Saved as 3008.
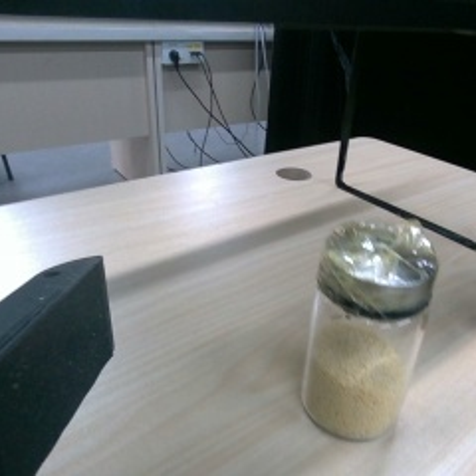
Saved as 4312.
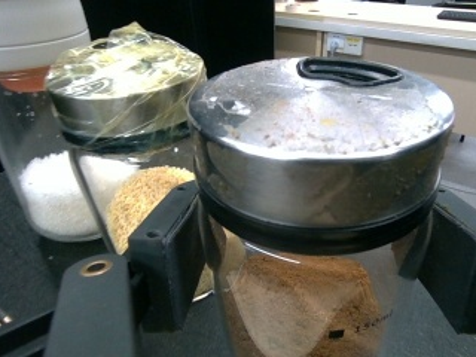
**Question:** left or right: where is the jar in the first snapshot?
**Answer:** right

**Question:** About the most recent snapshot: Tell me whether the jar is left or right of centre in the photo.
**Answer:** left

